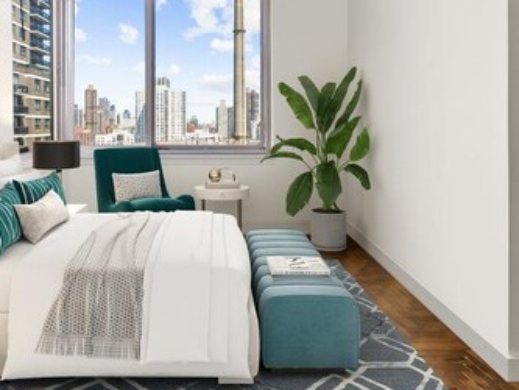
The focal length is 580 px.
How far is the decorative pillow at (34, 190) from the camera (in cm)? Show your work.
Edge pixels: (16, 194), (63, 185)
Real size ≈ 28.6 cm
Size in pixels = √((63 - 16)² + (194 - 185)²) = 48 px
Distance = focal length × real size / size in pixels = 580 × 28.6 / 48 = 345.6 cm
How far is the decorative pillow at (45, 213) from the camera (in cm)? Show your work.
Edge pixels: (20, 226), (67, 206)
Real size ≈ 28.0 cm
Size in pixels = √((67 - 20)² + (226 - 206)²) = 51 px
Distance = focal length × real size / size in pixels = 580 × 28.0 / 51 = 318.4 cm
